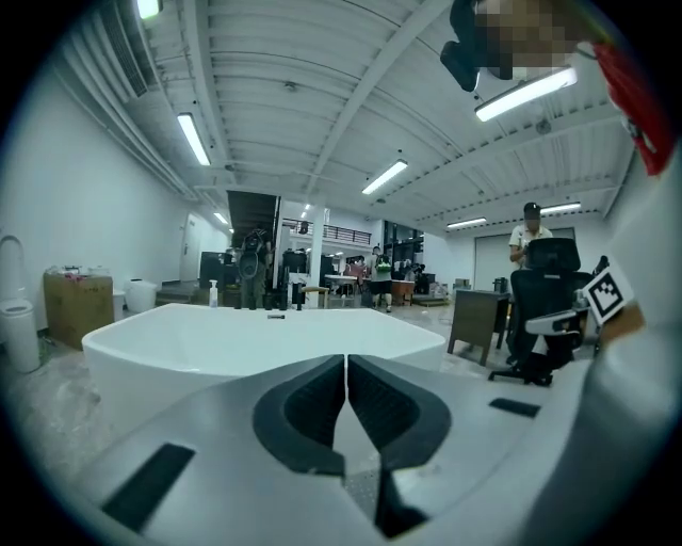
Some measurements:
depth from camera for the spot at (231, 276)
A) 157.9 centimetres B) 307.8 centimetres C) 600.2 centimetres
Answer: B
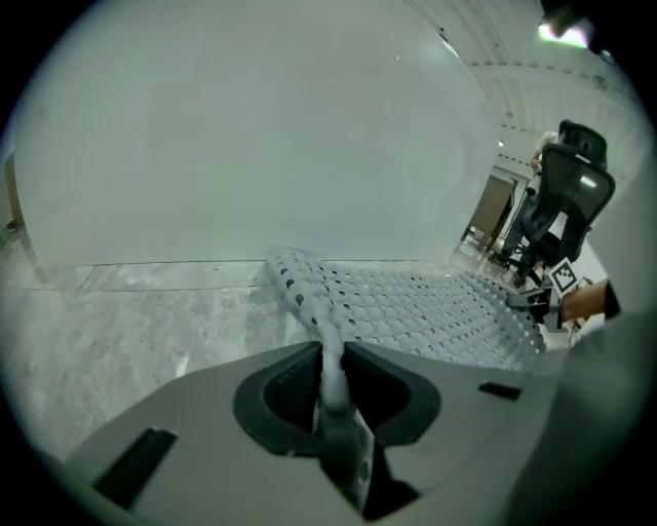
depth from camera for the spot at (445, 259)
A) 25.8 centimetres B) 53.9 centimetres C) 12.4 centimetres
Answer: B
